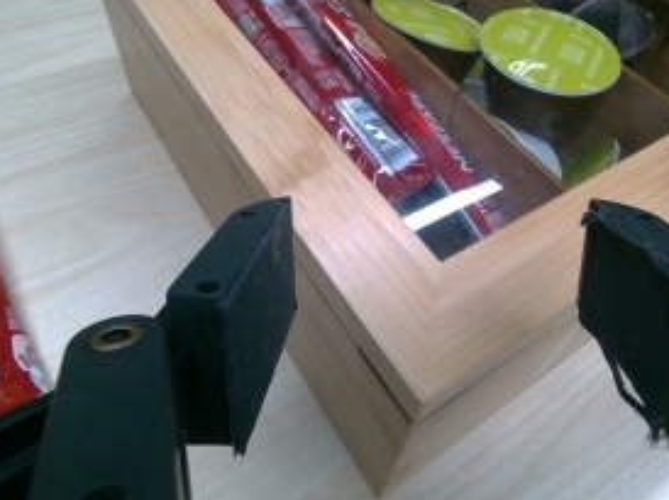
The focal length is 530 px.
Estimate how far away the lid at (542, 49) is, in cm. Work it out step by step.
Physical span ≈ 5.3 cm
Edge pixels: (481, 29), (618, 75)
Apparent span = √((618 − 481)² + (75 − 29)²) = 145 px
Depth = focal length × physical span ÷ apparent span = 530 × 5.3 ÷ 145 = 19.4 cm
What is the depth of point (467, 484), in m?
0.175
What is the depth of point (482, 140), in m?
0.175
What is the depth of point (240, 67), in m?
0.160
